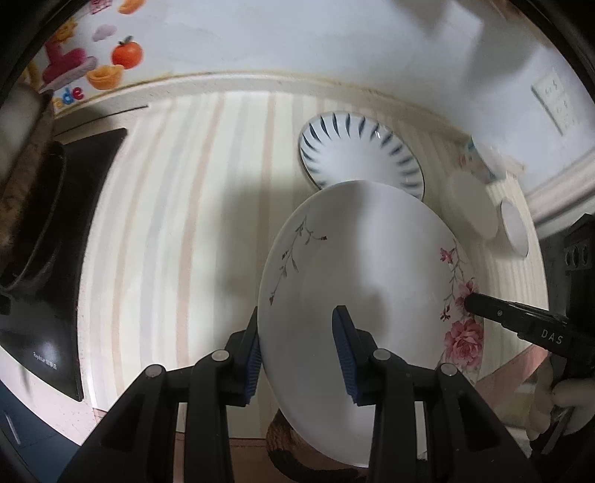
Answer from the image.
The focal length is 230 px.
Give me the depth of the blue-striped bowl located at (357, 152). I need it in centimeters. Answer in a sentence.
=> From the lens, the blue-striped bowl located at (357, 152) is about 32.4 centimetres away.
Can you tell how far the striped counter located at (167, 223) is from the camera in centimeters? Answer in a sentence.
=> The distance from the camera to the striped counter located at (167, 223) is 24.7 centimetres.
How far away from the viewer does the spot at (459, 213) sit in centimeters? Answer in a sentence.
=> Measured from the camera, the spot at (459, 213) is 28.4 centimetres away.
